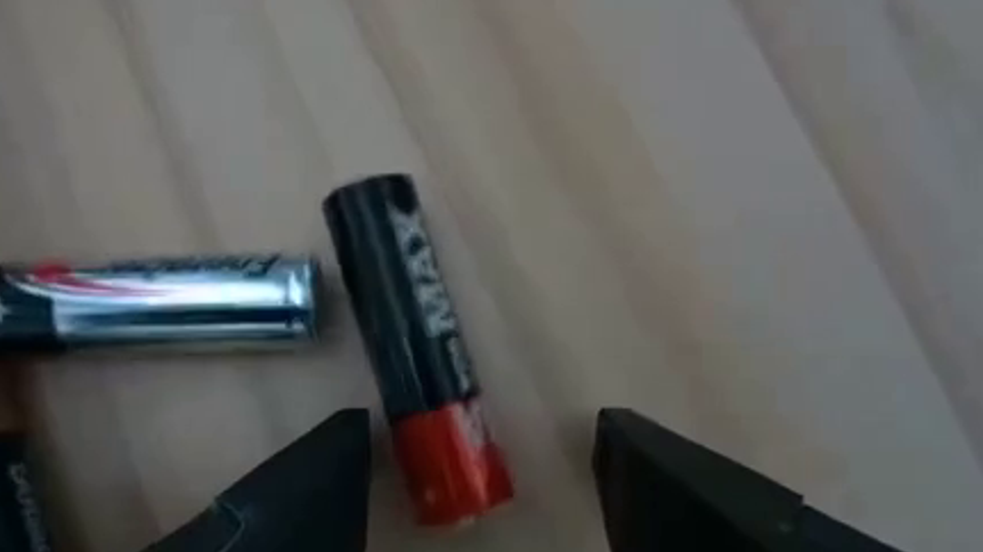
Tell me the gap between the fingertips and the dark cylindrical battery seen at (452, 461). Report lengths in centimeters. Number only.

1.1

